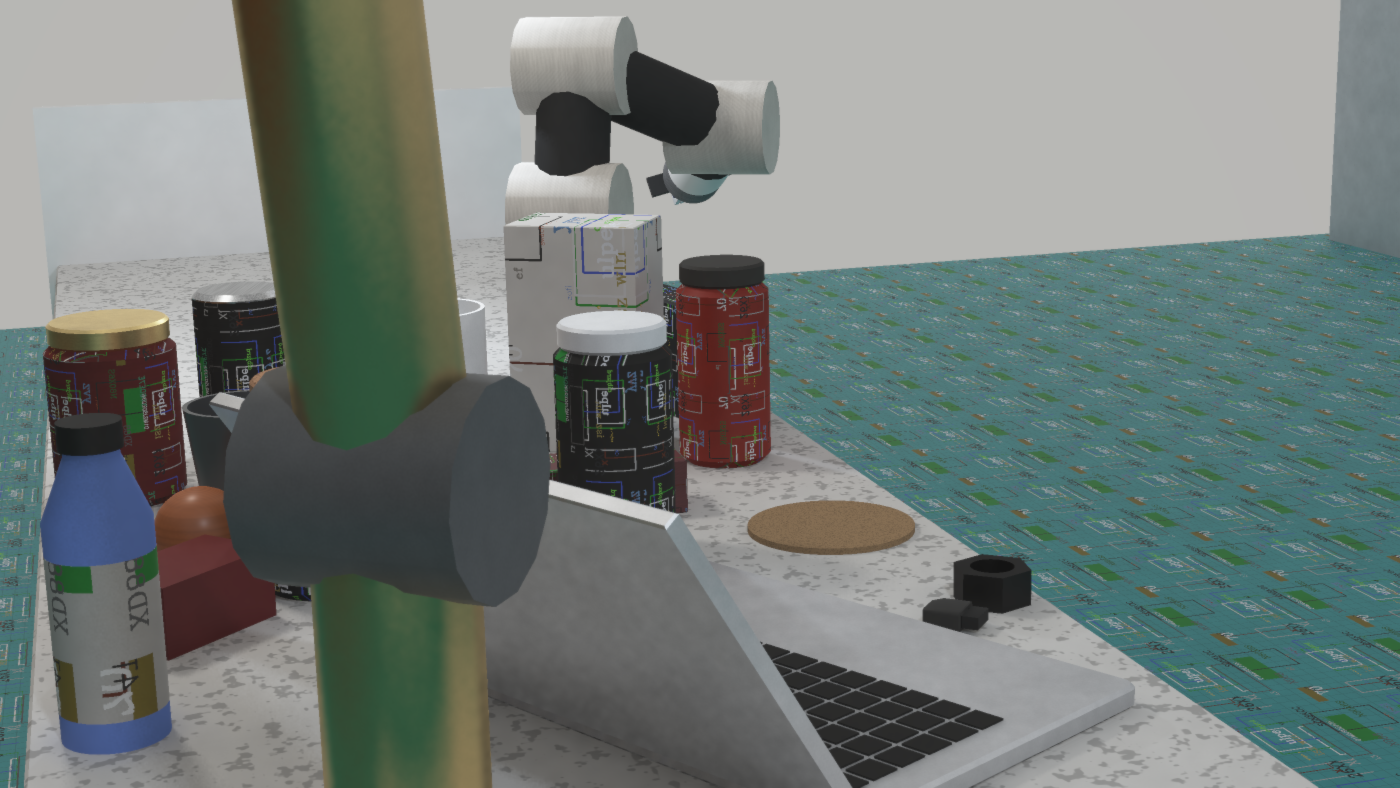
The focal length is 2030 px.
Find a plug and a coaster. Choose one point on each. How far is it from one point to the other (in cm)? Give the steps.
Plug: at (955, 614), depth ≈ 108.1 cm
Coaster: at (831, 527), depth ≈ 126.2 cm
Offset across the image ≈ 6.4 cm
Depth offset = 126.2 − 108.1 = 18.1 cm
Distance = √(offset across the image² + depth offset²) = √(6.4² + 18.1²) = 19.2 cm
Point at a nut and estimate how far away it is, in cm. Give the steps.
Position in the image: (993, 582)
Edges: (953, 582), (1030, 585)
Apparent span = √((1030 − 953)² + (585 − 582)²) = 77 px
Physical span ≈ 4.2 cm
Distance = focal length × physical span / apparent span = 2030 × 4.2 / 77 = 110.7 cm
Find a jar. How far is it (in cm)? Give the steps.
Position in the image: (723, 361)
Edges: (721, 255), (725, 467)
Apparent span = √((725 − 721)² + (467 − 255)²) = 212 px
Physical span ≈ 14.7 cm
Distance = focal length × physical span / apparent span = 2030 × 14.7 / 212 = 140.8 cm
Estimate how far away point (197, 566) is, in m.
1.094
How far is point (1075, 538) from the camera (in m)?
3.430
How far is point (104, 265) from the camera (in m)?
2.350
